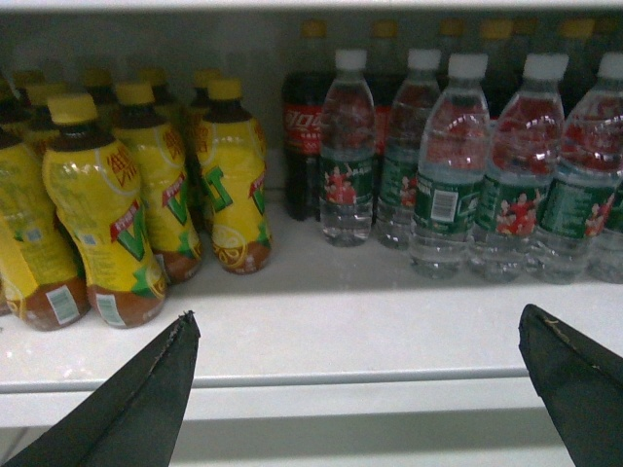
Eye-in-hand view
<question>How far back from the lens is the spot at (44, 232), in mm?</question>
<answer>321 mm</answer>
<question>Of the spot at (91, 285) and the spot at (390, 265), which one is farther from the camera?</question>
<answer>the spot at (390, 265)</answer>
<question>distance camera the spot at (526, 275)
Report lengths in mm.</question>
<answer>436 mm</answer>
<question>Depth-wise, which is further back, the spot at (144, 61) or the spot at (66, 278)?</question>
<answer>the spot at (144, 61)</answer>
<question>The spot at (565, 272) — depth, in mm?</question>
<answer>410 mm</answer>
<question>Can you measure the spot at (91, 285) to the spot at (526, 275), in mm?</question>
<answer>440 mm</answer>
